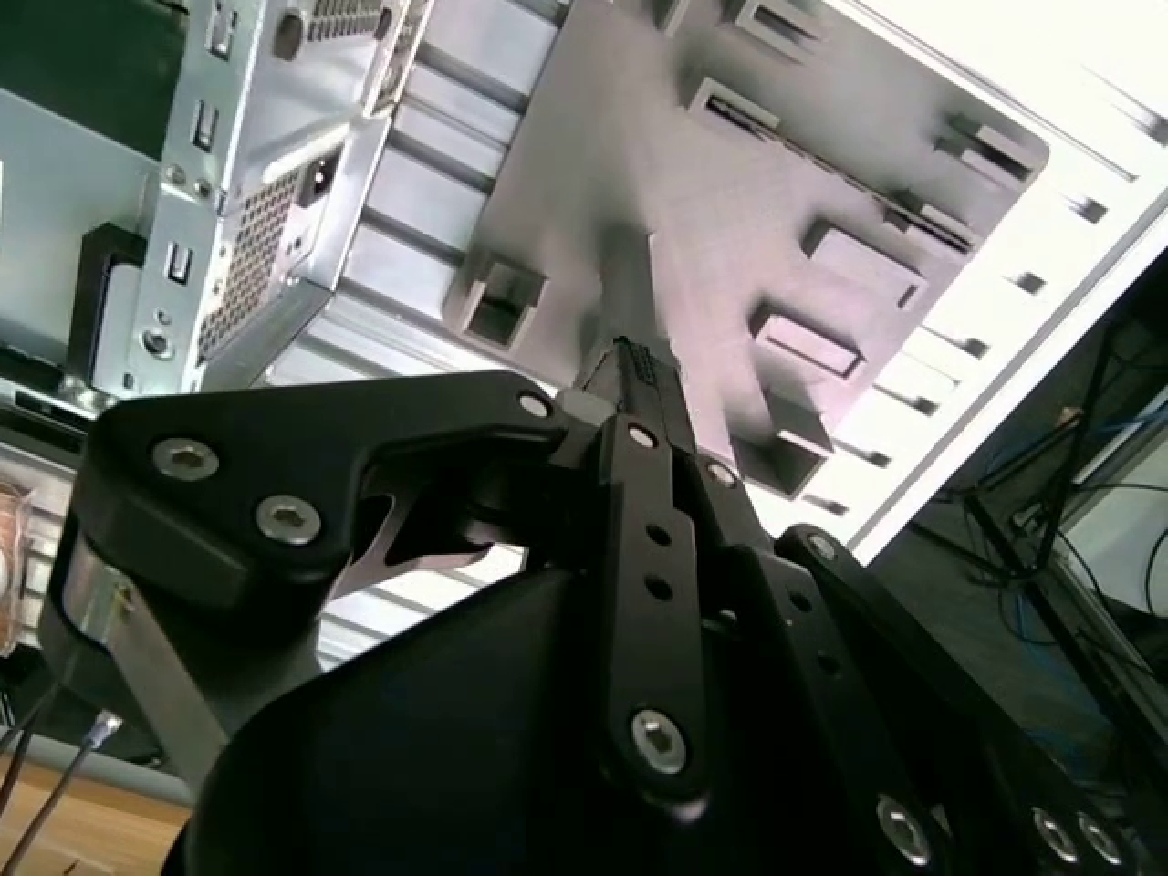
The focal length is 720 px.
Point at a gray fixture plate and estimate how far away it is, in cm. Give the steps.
Location: (610, 150)
Edge pixels: (523, 123), (934, 299)
Size in pixels = √((934 − 523)² + (299 − 123)²) = 447 px
Physical size ≈ 21.4 cm
Distance = focal length × physical size ÷ size in pixels = 720 × 21.4 ÷ 447 = 34.5 cm
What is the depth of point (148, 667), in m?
0.07
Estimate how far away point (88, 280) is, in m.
0.19
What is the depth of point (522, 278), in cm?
34.9
